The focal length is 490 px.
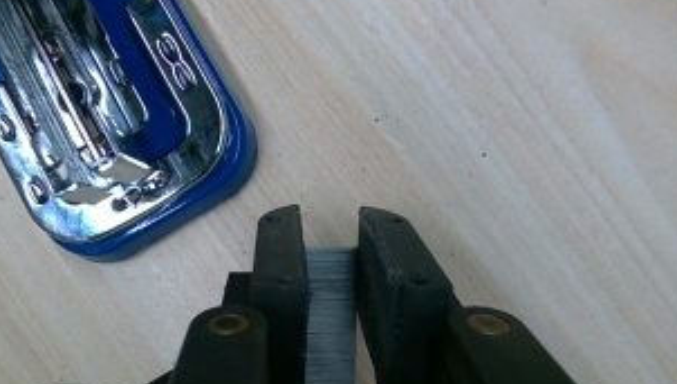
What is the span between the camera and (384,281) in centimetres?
7.9

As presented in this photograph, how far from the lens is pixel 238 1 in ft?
0.426

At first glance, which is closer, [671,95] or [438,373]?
[438,373]

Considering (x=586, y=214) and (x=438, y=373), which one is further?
(x=586, y=214)

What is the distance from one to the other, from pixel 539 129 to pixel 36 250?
13.5cm

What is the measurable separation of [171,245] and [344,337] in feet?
0.184

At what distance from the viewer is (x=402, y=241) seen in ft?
0.280

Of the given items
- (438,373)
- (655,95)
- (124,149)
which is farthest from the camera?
(655,95)

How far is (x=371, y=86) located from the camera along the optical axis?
0.129 m

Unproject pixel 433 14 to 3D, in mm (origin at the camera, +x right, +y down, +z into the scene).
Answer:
(24, -45, 131)

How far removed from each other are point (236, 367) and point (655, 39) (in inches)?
5.12

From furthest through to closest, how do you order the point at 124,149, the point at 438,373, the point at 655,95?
the point at 655,95 → the point at 124,149 → the point at 438,373

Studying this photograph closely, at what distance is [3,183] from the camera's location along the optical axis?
4.92 inches

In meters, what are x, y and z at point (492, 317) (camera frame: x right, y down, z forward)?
(0.022, 0.019, 0.074)

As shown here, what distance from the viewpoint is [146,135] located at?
110 mm

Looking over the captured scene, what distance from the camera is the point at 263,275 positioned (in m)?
0.074

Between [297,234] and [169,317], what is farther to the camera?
[169,317]

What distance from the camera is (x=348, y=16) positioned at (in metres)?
0.130

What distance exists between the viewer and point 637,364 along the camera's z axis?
0.125m

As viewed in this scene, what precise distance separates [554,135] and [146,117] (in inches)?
3.93

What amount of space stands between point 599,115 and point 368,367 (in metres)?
0.084

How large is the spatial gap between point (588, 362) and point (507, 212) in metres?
0.042

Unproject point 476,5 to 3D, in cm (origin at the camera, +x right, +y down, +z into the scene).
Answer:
(3.5, -4.7, 13.1)
